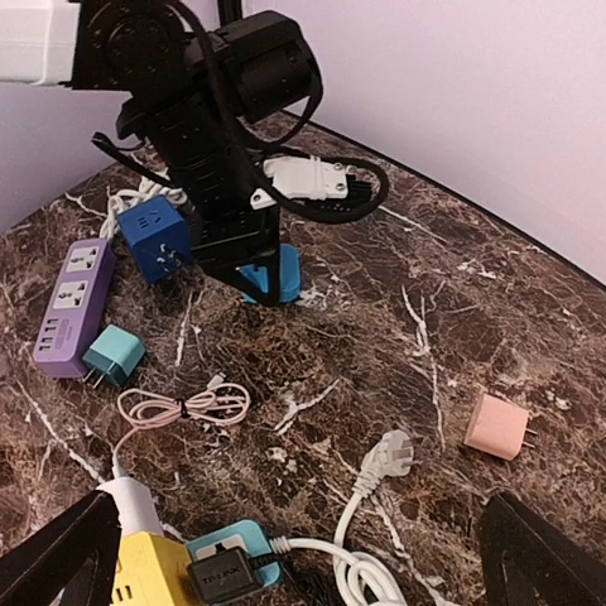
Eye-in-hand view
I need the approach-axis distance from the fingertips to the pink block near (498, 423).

approximately 17.4 centimeters

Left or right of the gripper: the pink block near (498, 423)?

right

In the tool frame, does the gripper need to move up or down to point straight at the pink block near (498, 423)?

down

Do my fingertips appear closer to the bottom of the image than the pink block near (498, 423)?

yes

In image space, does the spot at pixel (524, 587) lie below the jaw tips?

yes

